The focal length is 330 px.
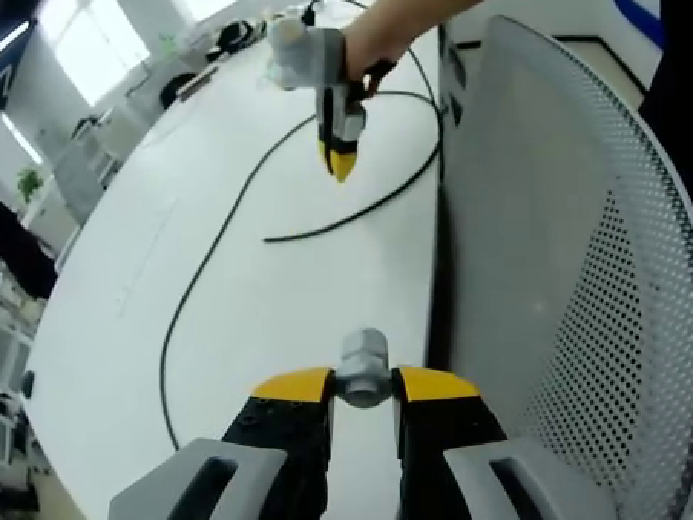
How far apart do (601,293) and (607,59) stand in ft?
8.08

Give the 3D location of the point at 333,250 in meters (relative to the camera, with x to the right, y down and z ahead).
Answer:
(-0.017, -0.012, 0.416)

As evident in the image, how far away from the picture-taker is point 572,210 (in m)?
0.15

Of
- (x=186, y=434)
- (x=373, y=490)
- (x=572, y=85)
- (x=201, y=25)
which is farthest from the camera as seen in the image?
(x=201, y=25)

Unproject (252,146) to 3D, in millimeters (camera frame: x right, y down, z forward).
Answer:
(-206, -240, 648)

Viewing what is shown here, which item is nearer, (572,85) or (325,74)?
(572,85)

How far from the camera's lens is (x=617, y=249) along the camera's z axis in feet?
0.37

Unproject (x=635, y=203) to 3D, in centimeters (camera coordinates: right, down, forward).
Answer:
(12.7, -2.1, 9.9)

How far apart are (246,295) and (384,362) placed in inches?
13.60

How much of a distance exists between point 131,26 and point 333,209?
10.645 feet

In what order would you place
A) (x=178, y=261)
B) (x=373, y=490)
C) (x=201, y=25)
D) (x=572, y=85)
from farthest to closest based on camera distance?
(x=201, y=25) > (x=178, y=261) > (x=373, y=490) > (x=572, y=85)

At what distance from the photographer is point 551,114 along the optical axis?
164 millimetres

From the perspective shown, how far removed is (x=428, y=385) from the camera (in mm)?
97

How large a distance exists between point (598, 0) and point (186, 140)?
103.40 inches

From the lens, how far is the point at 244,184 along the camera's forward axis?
1.889ft

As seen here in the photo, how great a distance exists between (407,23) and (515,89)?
0.433 ft

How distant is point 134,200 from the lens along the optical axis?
784 mm

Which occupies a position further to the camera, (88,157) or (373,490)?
(88,157)

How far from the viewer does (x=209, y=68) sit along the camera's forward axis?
48.60 inches

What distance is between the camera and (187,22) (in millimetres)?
1931

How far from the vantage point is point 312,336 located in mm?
362

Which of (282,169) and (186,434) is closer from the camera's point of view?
(186,434)

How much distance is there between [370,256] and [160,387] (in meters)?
0.37
